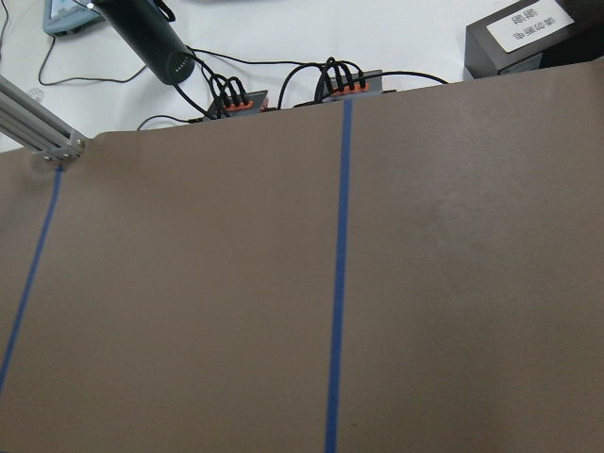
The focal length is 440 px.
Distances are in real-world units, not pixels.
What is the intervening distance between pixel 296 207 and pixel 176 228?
148 millimetres

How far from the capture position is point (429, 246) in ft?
1.359

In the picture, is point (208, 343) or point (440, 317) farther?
point (208, 343)

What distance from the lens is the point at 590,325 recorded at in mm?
352

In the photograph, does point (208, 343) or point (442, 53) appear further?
point (442, 53)

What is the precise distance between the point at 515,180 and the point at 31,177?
0.622m

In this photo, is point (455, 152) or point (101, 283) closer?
point (455, 152)

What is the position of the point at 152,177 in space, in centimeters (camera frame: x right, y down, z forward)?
(-18.9, -5.9, 55.0)

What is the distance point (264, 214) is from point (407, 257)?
0.530 feet

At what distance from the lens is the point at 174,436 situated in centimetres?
41.9

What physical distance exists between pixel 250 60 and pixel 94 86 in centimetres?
32.5

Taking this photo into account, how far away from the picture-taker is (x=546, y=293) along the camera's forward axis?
0.370 meters

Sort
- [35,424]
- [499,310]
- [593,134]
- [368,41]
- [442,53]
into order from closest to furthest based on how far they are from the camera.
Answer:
[499,310] < [593,134] < [35,424] < [442,53] < [368,41]

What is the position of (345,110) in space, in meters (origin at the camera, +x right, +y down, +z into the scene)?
(0.050, -0.131, 0.501)

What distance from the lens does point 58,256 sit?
0.549 m

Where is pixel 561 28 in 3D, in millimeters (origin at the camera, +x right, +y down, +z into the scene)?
(298, -226, 499)

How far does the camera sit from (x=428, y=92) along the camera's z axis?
47.7 cm

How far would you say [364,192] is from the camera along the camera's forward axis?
455 mm

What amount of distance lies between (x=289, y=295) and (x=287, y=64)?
414 millimetres

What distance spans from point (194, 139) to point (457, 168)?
319mm

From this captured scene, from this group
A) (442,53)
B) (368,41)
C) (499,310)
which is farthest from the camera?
(368,41)

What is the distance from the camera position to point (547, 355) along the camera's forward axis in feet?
1.159

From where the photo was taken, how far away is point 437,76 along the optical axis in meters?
0.599
